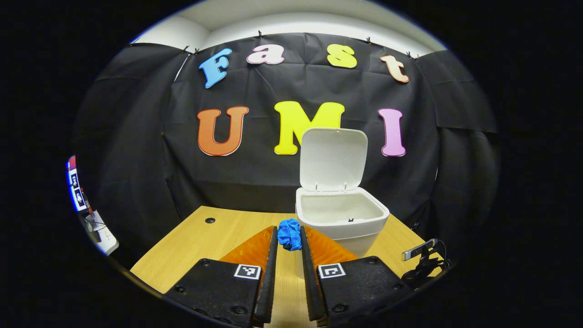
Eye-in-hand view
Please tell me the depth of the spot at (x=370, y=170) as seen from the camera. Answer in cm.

64.0 centimetres.

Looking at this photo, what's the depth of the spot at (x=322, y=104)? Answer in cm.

61.4 centimetres.

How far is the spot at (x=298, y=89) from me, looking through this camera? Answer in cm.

60.6 centimetres.

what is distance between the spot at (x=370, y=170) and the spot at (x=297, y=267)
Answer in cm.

58.1 centimetres.

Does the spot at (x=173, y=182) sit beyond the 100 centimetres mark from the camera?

No.

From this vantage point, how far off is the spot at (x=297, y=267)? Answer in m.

0.332 metres.

